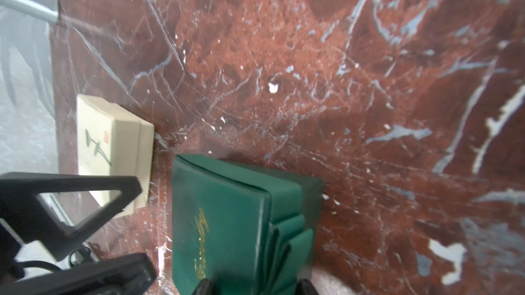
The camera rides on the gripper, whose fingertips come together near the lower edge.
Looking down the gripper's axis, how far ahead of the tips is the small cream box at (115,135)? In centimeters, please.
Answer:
9.4
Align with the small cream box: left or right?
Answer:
left
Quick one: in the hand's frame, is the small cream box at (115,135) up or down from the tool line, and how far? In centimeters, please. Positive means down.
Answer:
-4.4
